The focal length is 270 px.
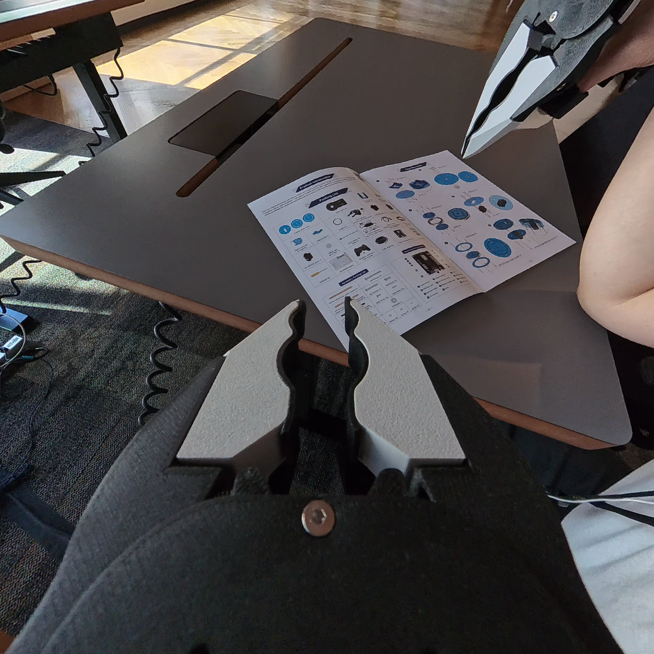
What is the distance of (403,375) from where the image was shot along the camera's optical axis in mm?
86

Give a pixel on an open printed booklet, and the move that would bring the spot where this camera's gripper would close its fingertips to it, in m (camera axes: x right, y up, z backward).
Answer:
(406, 240), offset (0.105, 0.099, -0.207)

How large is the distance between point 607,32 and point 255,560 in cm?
34.6

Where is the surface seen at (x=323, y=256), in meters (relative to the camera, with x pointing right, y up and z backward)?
(-0.005, 0.089, -0.348)

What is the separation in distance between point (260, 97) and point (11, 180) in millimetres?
1536

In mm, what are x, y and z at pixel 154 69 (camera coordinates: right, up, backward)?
(-1539, 2302, -2452)

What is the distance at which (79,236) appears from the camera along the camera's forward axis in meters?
0.340

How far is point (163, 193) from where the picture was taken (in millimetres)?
395

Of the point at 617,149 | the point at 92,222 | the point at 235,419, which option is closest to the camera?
the point at 235,419

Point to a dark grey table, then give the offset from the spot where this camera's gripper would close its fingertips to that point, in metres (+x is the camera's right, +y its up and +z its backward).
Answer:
(177, 219), offset (-0.201, 0.130, -0.217)

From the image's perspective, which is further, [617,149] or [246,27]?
[246,27]

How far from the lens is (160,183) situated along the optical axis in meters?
0.408

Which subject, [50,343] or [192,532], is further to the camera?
[50,343]

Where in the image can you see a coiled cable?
(159,371)

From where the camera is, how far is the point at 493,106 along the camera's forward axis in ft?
0.895

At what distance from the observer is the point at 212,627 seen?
39 millimetres

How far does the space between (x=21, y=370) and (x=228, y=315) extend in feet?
4.053

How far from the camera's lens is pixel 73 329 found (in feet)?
3.620

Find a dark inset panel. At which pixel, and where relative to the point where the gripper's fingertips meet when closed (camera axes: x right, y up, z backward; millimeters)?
(219,120), offset (-202, 377, -367)

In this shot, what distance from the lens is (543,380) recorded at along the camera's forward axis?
11.49 inches

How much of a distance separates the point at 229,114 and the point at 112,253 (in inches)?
15.37
